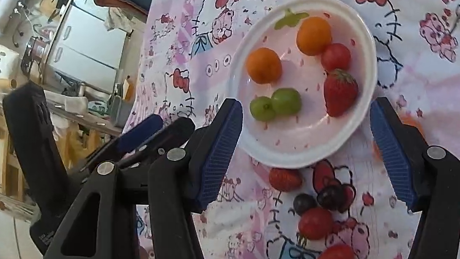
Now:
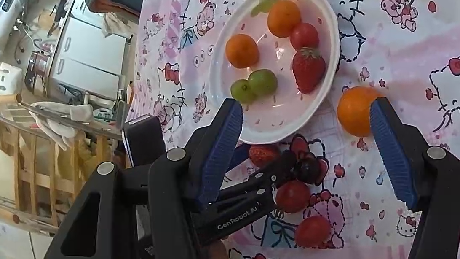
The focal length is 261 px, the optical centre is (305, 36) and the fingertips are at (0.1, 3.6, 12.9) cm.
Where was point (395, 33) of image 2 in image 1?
[433, 62]
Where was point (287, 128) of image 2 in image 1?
[313, 152]
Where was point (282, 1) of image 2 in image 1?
[312, 17]
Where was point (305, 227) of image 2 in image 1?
[326, 254]
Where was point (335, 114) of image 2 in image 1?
[366, 142]
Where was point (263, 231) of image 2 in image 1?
[279, 255]
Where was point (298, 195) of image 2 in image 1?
[321, 223]
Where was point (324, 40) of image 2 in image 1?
[358, 63]
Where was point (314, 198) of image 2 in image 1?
[338, 225]
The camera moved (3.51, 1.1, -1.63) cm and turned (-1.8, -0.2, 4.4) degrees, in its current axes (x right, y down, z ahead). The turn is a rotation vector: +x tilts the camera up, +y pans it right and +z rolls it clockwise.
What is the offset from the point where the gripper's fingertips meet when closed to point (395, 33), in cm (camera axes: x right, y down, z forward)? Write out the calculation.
Same point in image 1: (433, 62)
Lens distortion: too large to triangulate
Depth ≈ 23.1 cm
Right of the camera ≈ 8.3 cm
Down from the camera ≈ -0.3 cm
From the fingertips = (right, down, depth) - fingertips = (8.3, -0.3, 23.1) - (0.1, 3.6, 12.9) = (8.2, -3.9, 10.2) cm
Between the fingers? no
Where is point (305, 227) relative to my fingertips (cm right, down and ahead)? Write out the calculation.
Same point in image 1: (326, 254)
Lens distortion: too large to triangulate
Depth ≈ 18.4 cm
Right of the camera ≈ 0.0 cm
Down from the camera ≈ 16.8 cm
From the fingertips = (right, down, depth) - fingertips = (0.0, 16.8, 18.4) - (0.1, 3.6, 12.9) = (-0.1, 13.2, 5.5) cm
Between the fingers? no
